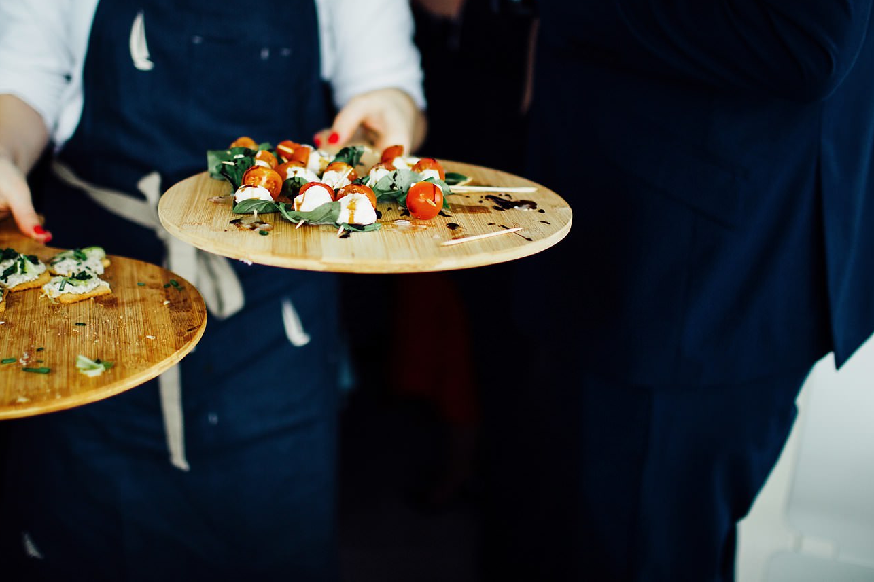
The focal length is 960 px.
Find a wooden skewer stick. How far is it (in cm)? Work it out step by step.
Location: (490, 189)
Endpoints: (450, 189), (539, 189)
Span in pixels = 539 - 450 = 89 px
Physical span ≈ 8.0 cm
Depth = focal length · physical span / span in pixels = 960 · 8.0 / 89 = 86.3 cm
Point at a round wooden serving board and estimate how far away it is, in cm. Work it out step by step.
Location: (380, 246)
Endpoints: (169, 229), (569, 225)
Span in pixels = √((569 - 169)² + (229 - 225)²) = 400 px
Physical span ≈ 30.4 cm
Depth = focal length · physical span / span in pixels = 960 · 30.4 / 400 = 73.0 cm
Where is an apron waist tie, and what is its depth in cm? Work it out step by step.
Location: (176, 263)
Endpoints: (140, 179), (187, 468)
Span in pixels = √((187 - 140)² + (468 - 179)²) = 293 px
Physical span ≈ 31.2 cm
Depth = focal length · physical span / span in pixels = 960 · 31.2 / 293 = 102.2 cm
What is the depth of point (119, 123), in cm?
98.9
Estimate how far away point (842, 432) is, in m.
1.083
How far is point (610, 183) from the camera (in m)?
0.886
